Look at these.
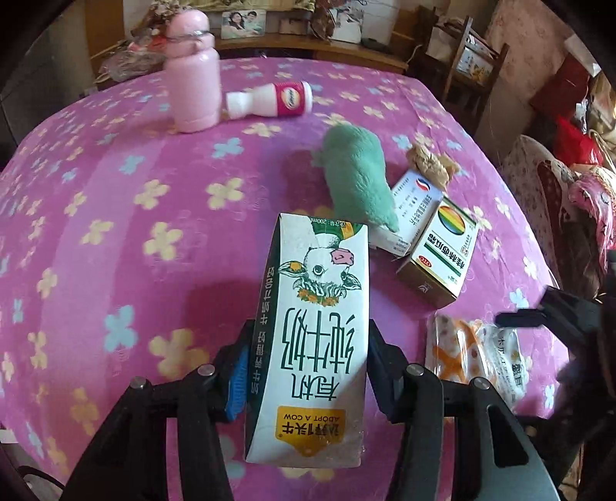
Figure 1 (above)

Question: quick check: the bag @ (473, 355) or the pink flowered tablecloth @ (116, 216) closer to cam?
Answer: bag

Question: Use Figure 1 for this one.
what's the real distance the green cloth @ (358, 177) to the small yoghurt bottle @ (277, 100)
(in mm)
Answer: 177

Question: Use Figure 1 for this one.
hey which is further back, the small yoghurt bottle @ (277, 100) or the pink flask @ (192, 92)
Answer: small yoghurt bottle

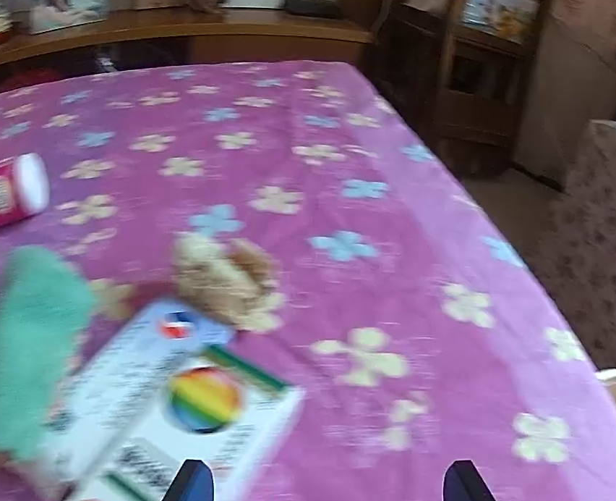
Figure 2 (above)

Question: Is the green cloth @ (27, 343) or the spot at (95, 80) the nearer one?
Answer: green cloth @ (27, 343)

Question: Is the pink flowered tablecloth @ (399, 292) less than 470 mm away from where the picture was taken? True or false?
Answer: True.

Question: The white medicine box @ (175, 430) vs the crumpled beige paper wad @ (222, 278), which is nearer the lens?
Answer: white medicine box

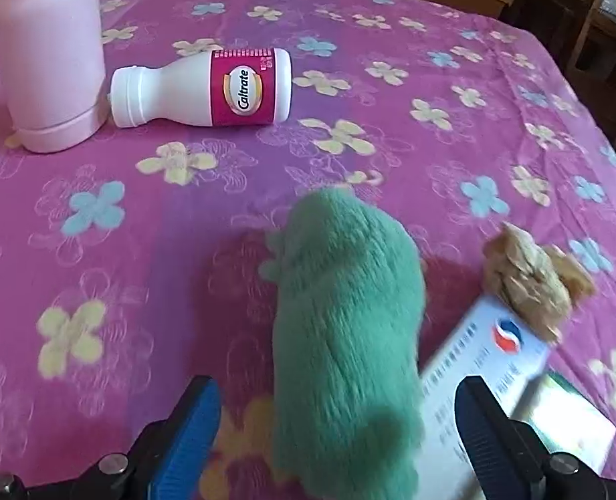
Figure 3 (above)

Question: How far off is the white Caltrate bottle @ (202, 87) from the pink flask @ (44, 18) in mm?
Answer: 104

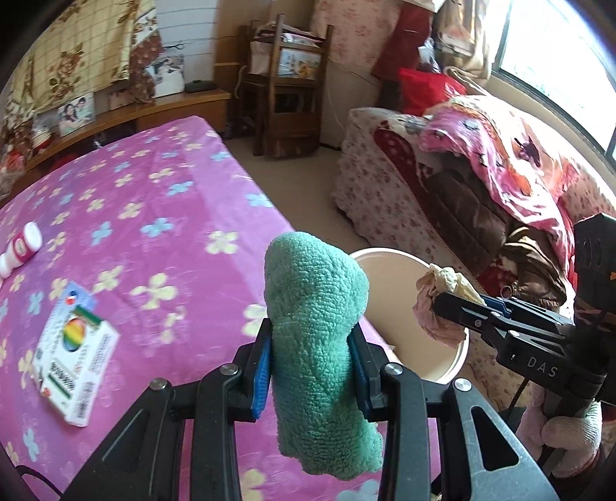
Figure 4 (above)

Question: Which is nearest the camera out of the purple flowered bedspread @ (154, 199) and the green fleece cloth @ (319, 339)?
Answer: green fleece cloth

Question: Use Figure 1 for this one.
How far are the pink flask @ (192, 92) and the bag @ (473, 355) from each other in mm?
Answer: 380

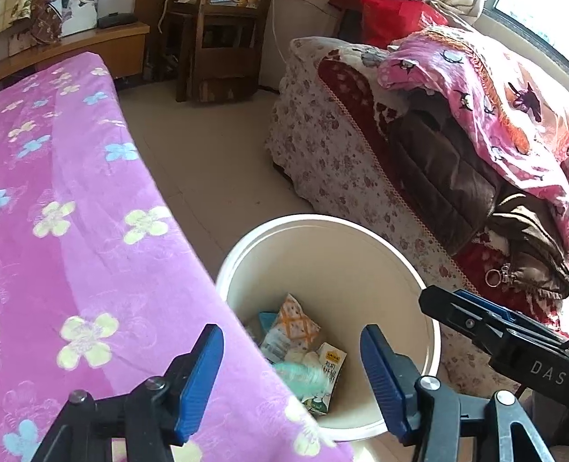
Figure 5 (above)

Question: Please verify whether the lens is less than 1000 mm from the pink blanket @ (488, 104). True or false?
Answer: True.

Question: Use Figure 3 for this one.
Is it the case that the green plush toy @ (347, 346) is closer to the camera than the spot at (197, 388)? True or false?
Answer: False.

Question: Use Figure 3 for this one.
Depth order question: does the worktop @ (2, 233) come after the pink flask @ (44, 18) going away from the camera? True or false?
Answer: True.

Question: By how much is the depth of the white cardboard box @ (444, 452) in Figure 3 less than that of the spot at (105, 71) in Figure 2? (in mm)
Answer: 1099

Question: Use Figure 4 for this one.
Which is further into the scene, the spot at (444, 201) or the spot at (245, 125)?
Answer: spot at (245, 125)

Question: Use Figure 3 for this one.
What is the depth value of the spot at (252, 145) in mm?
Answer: 249

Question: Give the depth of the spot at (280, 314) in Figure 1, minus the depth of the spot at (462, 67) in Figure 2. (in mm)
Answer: -1297

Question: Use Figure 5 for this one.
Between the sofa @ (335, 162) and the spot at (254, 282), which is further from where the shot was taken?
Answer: sofa @ (335, 162)

